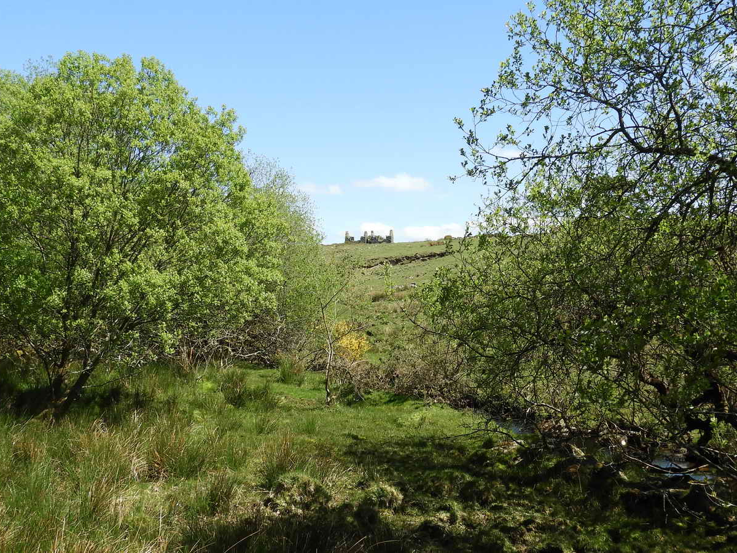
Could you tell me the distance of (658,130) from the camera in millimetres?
6466

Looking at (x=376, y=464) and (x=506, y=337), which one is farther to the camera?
(x=376, y=464)

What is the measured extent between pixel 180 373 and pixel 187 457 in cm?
862

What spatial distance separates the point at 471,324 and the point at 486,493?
3477mm

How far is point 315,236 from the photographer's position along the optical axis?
25869 mm

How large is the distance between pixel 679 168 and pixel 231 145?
36.9ft

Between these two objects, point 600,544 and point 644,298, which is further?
point 600,544

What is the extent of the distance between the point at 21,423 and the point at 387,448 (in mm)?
8559

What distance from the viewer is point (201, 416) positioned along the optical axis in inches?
513

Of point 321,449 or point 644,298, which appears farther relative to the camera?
point 321,449

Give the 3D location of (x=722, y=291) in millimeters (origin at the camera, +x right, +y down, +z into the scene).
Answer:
(3547, 152, 4810)

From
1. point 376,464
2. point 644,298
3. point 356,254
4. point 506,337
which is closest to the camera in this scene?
point 644,298

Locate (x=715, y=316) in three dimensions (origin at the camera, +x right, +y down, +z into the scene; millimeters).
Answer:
(3792, 440, 5241)

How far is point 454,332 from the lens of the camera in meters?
10.2

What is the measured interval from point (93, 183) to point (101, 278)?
7.19ft

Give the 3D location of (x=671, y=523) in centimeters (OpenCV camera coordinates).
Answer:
(526, 429, 832)

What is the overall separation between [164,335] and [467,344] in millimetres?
6904

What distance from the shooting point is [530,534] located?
26.4ft

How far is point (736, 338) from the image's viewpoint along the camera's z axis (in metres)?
5.10

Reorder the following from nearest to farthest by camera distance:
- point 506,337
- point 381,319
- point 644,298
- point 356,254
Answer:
point 644,298 → point 506,337 → point 381,319 → point 356,254

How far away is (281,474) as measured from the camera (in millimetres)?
9197

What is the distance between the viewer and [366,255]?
55282 mm

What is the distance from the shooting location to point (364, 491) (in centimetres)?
928
